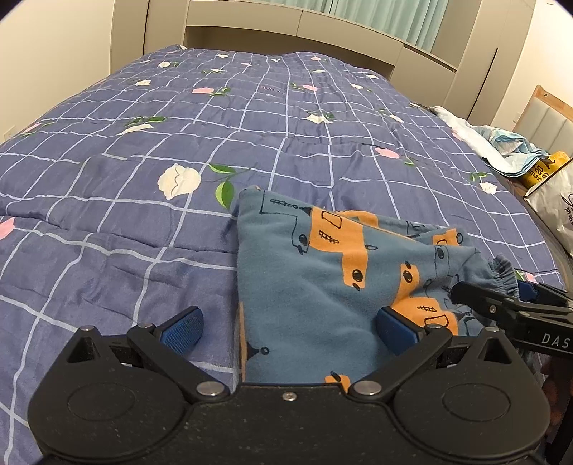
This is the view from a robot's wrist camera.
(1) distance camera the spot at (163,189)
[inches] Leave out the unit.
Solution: 8.3
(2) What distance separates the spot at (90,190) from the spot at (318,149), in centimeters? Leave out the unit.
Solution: 27.3
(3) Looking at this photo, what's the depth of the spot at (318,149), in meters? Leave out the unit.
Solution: 0.334
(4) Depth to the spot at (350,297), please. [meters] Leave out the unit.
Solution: 0.141
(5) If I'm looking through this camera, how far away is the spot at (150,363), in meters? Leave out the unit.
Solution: 0.070
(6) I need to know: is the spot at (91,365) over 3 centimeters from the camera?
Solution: yep
